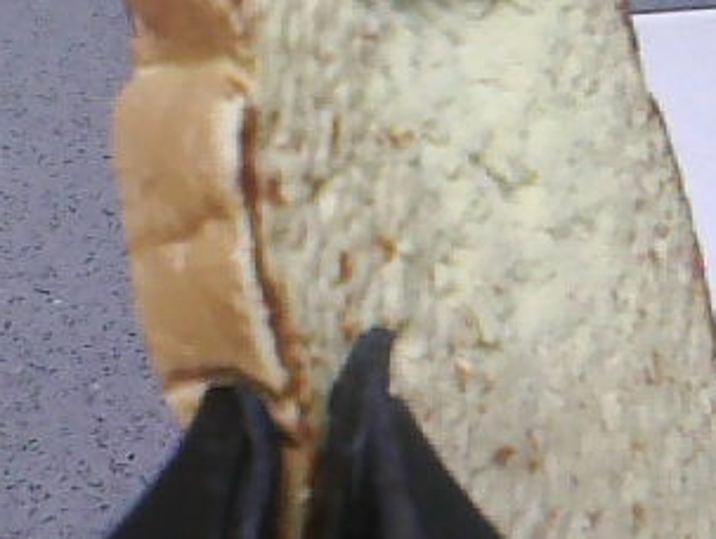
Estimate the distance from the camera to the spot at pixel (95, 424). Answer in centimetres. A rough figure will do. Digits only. 36
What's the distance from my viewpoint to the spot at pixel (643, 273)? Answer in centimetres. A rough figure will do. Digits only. 18
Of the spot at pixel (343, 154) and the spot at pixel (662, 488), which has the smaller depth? spot at pixel (343, 154)
